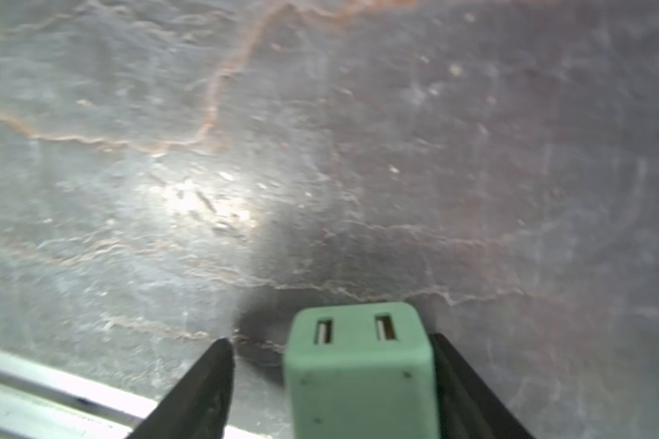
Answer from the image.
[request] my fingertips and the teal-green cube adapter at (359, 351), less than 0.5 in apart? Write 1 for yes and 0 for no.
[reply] 0
